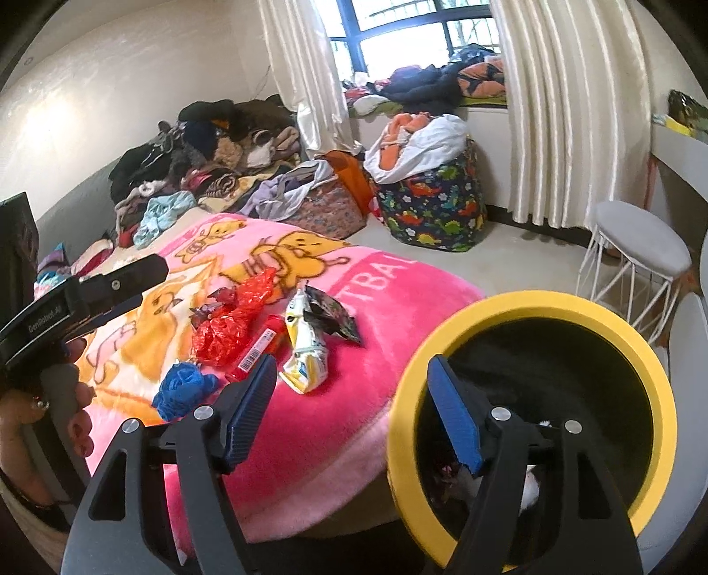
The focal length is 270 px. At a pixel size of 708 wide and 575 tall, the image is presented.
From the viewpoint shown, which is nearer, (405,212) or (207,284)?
(207,284)

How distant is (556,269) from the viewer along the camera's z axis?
957mm

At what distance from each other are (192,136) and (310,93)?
0.80 metres

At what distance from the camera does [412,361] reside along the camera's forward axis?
0.21m

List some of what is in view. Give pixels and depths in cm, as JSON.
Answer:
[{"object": "yellow-rimmed bin", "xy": [532, 304], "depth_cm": 22.8}]

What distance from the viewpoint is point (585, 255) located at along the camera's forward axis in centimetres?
95.4

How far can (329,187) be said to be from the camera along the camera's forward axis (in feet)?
4.63

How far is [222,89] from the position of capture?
178.9 cm

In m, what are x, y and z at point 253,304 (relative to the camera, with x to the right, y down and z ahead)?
(-0.122, 0.018, 0.321)

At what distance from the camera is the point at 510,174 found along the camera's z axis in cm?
101.0

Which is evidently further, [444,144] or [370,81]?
[370,81]

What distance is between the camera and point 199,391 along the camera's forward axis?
23.4 centimetres

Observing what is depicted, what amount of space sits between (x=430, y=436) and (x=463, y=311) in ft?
0.38

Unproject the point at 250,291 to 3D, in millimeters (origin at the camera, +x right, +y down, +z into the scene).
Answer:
(-131, 2, 334)

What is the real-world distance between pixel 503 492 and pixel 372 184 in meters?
1.33

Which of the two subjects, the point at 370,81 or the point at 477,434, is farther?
the point at 370,81

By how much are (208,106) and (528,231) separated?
2057 mm

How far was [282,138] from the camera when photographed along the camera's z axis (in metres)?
1.58
